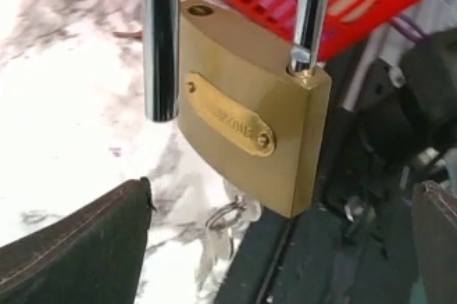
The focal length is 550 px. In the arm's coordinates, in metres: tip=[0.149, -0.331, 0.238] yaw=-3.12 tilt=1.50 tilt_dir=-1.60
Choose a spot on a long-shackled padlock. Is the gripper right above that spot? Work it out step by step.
Long-shackled padlock: at (254, 92)
Going straight down, the gripper lands at: (278, 197)
Gap right in the image ≈ -0.017 m
Gap up in the image ≈ 0.019 m
Image right, in the arm's axes = (cos(yaw), sin(yaw)) = (cos(-3.12), sin(-3.12)) = (-1.000, -0.022)
Image up, in the arm's axes = (-sin(yaw), cos(yaw)) = (0.022, -1.000)
Move = gap right * image right + gap up * image up = -0.017 * (-1.000, -0.022) + 0.019 * (0.022, -1.000) = (0.017, -0.019) m
Goal = tip + move = (0.149, -0.331) + (0.017, -0.019) = (0.166, -0.350) m
Length of the move = sqrt(0.017^2 + (-0.019)^2) = 0.025 m
Lined up (within 0.02 m)? 0.025 >= 0.02, so no
